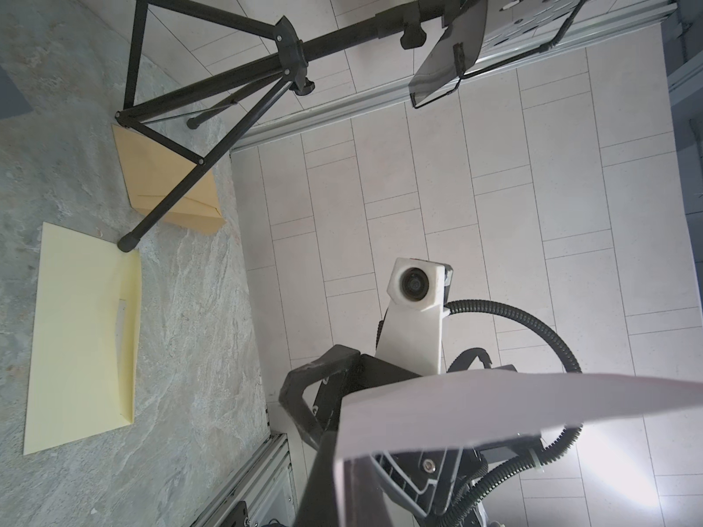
**Question:** Horizontal alignment with the paper at pixel (81,401) requires moving which way, left or right?
**Answer:** Left

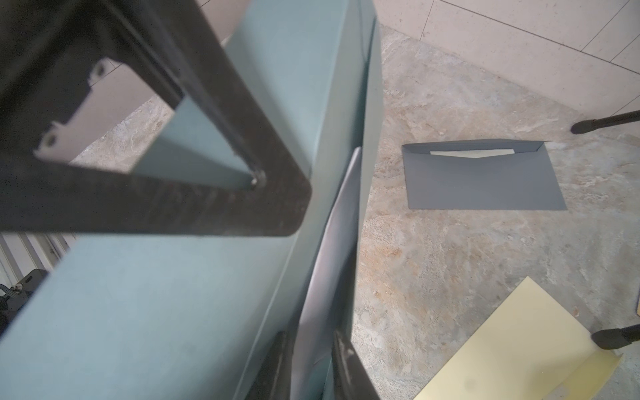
**Question:** Horizontal alignment with the dark grey envelope at pixel (512,181) requires moving which way, left or right?
**Answer:** Right

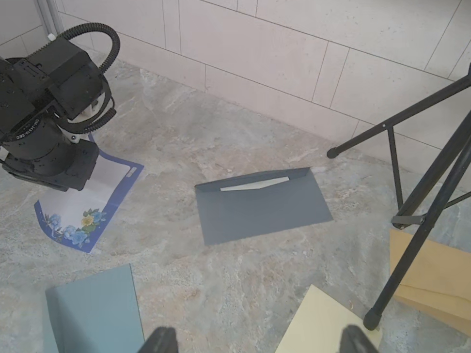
**Question:** Horizontal alignment with the teal envelope at pixel (93,331) requires moving which way, left or right?
**Answer:** Left

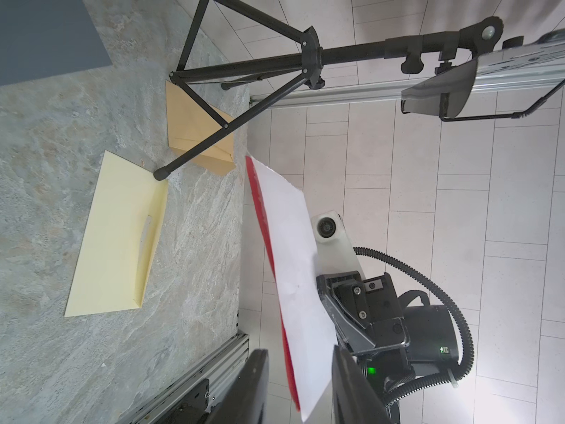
**Question:** Horizontal alignment with the paper at pixel (124,223) requires moving which way, left or right?
**Answer:** Left

